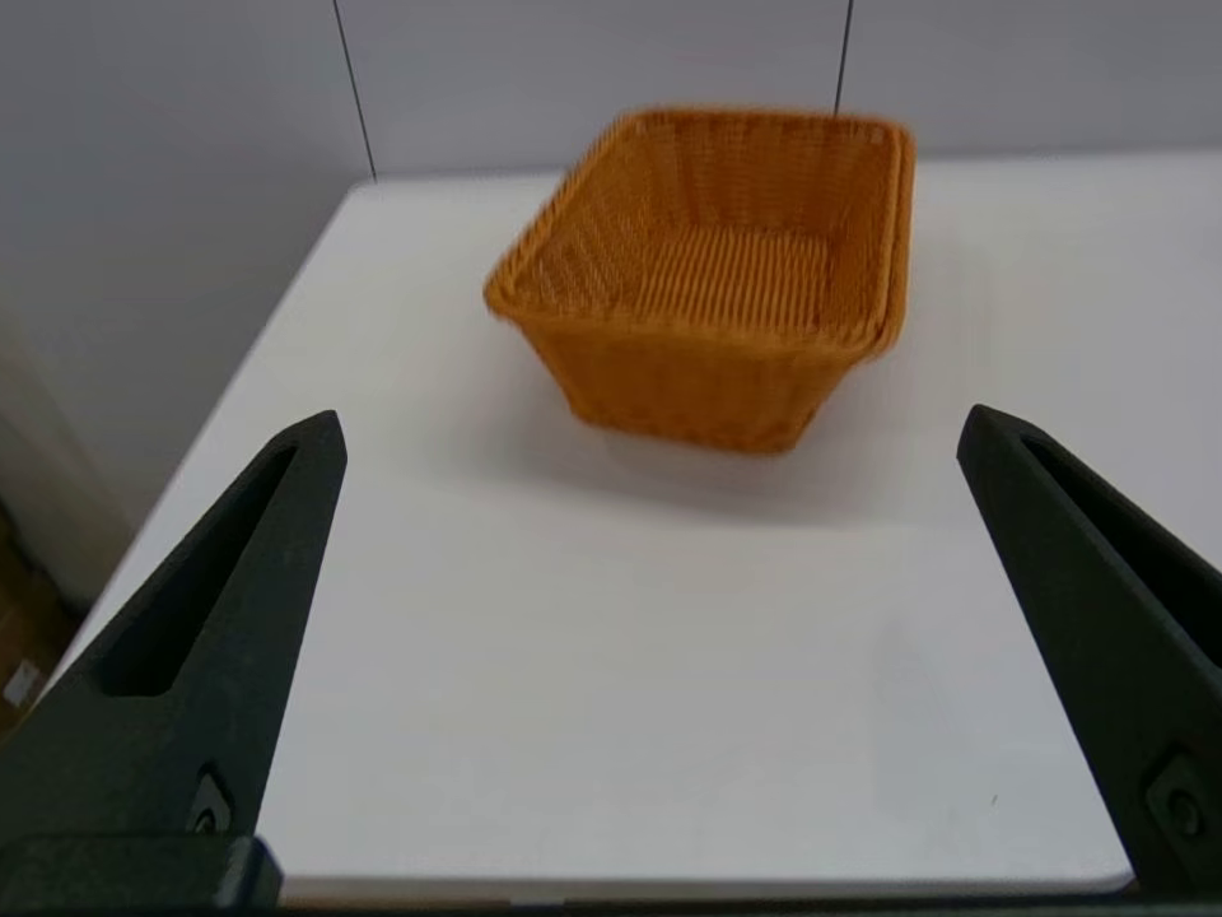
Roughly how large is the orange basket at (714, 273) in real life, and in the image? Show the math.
Real span ≈ 20.1 cm
Opposite edges: (499, 260), (905, 293)
Span in the image = sqrt((905 - 499)^2 + (293 - 260)^2) = 407 px
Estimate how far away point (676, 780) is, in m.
0.298
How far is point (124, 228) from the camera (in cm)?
76.7
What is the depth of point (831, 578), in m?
0.367
